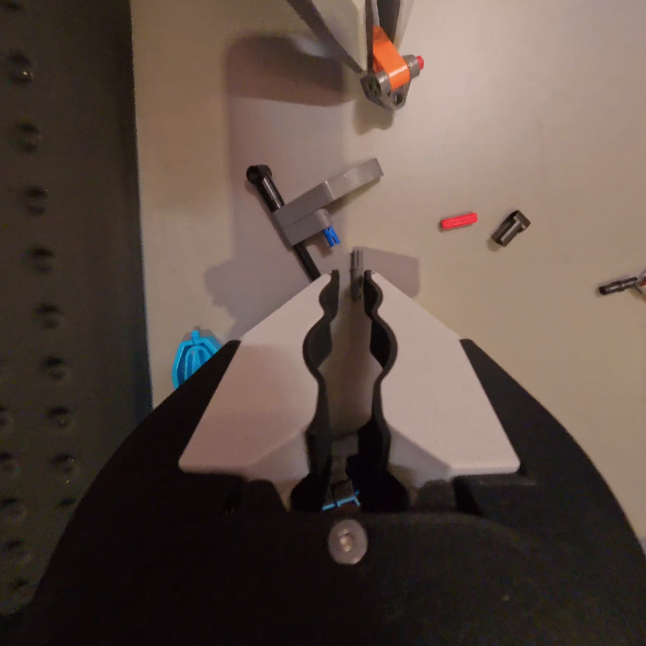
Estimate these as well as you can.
The distance between the lens and the spot at (84, 328) is 6 in.
The real-world distance between the spot at (200, 118) and the spot at (340, 426) is approximately 6 in.
The spot at (447, 362) is at a depth of 3 in.
Of the spot at (200, 118) and the spot at (230, 415), the one farther from the camera is the spot at (200, 118).
The camera is separated from the spot at (586, 45) by 5 in.
Comparing the spot at (241, 198) and the spot at (340, 426), the more distant object is the spot at (340, 426).
